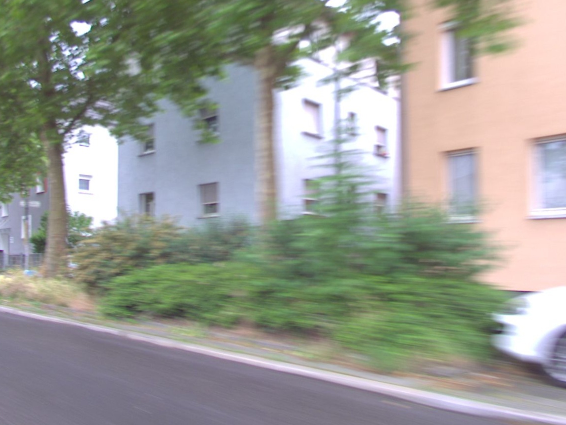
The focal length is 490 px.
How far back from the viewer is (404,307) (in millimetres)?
5535

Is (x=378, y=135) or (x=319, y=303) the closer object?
(x=319, y=303)

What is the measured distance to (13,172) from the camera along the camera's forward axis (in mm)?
15618

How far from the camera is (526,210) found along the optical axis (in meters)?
10.3

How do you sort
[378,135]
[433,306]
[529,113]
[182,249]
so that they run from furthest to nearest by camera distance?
[378,135] > [529,113] > [182,249] > [433,306]

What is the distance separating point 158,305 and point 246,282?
161cm

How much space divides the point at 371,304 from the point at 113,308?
16.1 feet

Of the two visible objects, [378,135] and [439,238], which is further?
[378,135]

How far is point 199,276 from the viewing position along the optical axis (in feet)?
25.8

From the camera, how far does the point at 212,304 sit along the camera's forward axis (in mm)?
7300

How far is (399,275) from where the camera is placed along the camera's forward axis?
6.06 meters

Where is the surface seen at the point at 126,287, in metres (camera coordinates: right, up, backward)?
(-2.70, -1.26, -8.41)

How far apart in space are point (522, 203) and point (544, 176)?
2.40 ft

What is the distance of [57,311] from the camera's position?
1006 cm

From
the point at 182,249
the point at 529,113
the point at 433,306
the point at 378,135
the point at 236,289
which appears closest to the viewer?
the point at 433,306

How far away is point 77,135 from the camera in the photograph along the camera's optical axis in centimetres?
1439

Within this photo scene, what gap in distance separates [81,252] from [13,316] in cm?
217

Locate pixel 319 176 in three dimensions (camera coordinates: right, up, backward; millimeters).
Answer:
(487, 463, -6700)

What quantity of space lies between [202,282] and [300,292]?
186cm

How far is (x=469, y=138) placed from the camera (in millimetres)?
11103

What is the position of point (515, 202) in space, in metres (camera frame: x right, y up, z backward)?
(4.82, 0.20, -10.38)

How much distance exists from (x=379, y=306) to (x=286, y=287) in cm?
122
